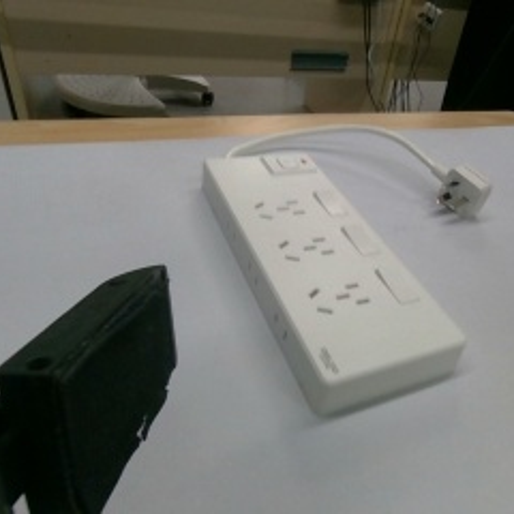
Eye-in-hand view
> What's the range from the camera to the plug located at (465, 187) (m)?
0.376 metres.
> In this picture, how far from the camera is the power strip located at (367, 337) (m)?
0.231 metres.
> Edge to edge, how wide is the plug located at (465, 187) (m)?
0.038 metres.
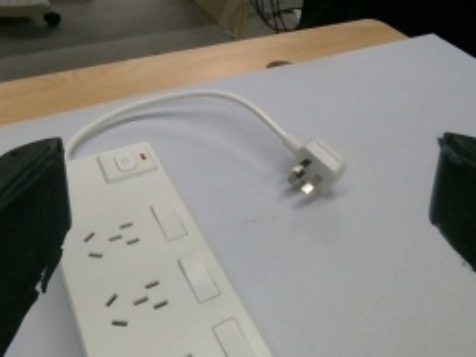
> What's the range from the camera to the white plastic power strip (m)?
0.222 metres.
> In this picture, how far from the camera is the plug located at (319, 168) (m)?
0.314 metres.
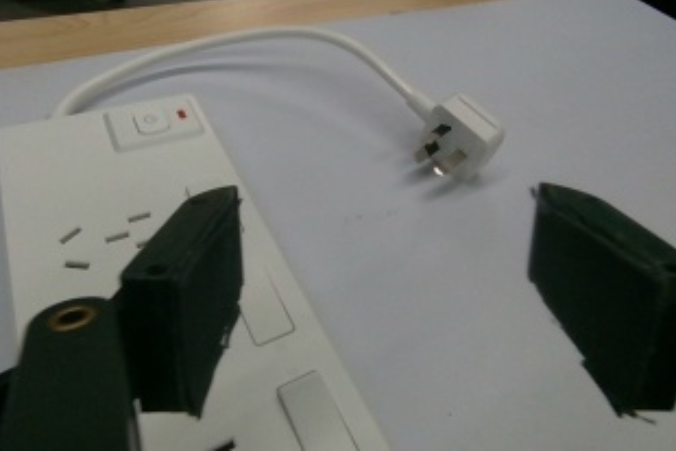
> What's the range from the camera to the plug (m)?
0.230 metres.
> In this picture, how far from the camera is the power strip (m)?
0.188 metres.
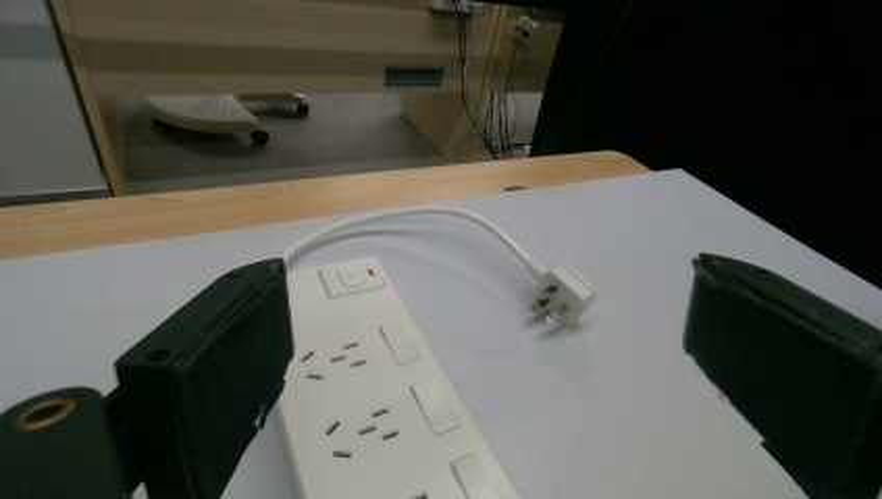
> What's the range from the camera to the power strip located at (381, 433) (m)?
0.209 metres.
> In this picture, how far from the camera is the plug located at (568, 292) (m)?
0.306 metres.
